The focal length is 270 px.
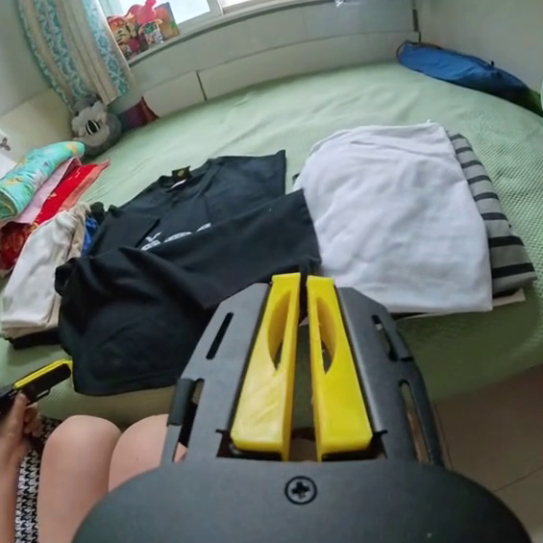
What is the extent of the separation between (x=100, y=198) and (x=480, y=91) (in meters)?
1.468

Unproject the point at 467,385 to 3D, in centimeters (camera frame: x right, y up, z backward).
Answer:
(24.3, -14.3, -25.8)

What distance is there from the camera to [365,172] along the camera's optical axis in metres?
0.347

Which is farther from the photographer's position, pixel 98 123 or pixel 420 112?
pixel 98 123

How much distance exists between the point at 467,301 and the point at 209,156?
2.535ft

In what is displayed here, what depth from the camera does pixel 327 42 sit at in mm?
1248

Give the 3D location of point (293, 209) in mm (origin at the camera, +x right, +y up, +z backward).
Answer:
(33, 95, -407)

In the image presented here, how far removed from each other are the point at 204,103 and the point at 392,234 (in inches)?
64.42

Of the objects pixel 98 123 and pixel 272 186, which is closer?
pixel 272 186

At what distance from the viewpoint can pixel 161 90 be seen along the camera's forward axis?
1.454 metres

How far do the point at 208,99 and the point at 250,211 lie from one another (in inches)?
57.72

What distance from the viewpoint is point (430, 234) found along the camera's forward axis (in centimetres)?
27.1

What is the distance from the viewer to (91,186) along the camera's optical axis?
43.24 inches

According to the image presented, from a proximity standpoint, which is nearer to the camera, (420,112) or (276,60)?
(420,112)

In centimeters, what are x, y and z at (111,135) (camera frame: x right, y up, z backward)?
(-104.8, 85.8, -145.7)

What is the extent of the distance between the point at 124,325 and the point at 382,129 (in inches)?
21.60

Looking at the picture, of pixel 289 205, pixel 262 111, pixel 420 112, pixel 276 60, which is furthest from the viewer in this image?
pixel 276 60

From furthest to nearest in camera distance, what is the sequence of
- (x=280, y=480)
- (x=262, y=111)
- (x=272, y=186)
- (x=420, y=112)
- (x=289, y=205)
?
(x=262, y=111) > (x=420, y=112) > (x=272, y=186) > (x=289, y=205) > (x=280, y=480)

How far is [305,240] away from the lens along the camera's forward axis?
368 mm

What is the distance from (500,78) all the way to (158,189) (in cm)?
119.7

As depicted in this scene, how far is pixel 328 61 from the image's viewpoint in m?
1.325

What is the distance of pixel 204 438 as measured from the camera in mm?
58

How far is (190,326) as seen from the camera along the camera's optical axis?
37.5 centimetres
